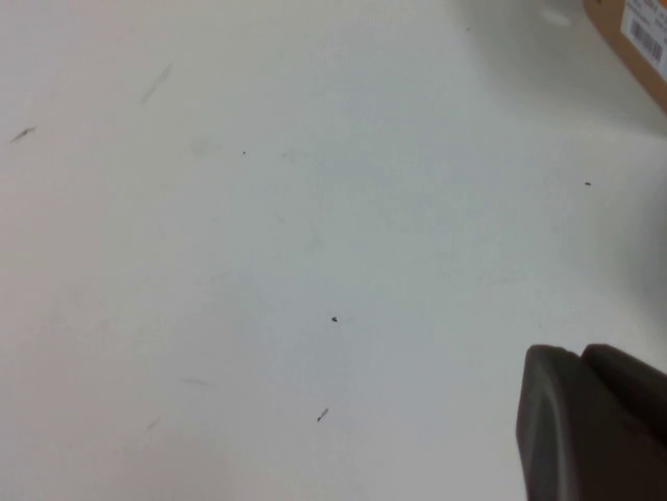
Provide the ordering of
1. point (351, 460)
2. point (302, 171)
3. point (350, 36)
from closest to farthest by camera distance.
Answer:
point (351, 460), point (302, 171), point (350, 36)

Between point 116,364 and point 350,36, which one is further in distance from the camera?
point 350,36

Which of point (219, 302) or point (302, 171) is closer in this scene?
point (219, 302)

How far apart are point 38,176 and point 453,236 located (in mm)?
213

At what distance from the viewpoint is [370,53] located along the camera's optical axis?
396mm

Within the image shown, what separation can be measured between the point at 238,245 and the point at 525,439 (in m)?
0.20

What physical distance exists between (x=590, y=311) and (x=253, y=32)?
275 mm

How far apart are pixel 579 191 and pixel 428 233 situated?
0.263ft

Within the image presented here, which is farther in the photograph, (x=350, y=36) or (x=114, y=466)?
(x=350, y=36)

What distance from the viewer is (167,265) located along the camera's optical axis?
0.29 metres

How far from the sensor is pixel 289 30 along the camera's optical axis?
41.5 centimetres

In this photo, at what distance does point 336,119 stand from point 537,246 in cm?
13.3

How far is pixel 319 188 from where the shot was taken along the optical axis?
12.55 inches

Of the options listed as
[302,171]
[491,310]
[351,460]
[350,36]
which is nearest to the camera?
[351,460]

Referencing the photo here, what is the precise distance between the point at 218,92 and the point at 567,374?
0.32 meters

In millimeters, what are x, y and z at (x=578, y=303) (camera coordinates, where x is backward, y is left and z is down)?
(-271, -106, 16)

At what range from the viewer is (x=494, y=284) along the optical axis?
27.8 centimetres

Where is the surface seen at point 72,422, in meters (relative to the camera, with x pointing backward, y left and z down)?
(-0.244, 0.099, 0.060)

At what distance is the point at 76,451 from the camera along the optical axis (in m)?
0.24

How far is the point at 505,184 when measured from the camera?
317 millimetres

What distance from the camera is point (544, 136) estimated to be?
340 mm

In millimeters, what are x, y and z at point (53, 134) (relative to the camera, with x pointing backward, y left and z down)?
(-350, 151, -72)

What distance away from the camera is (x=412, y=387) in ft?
0.82
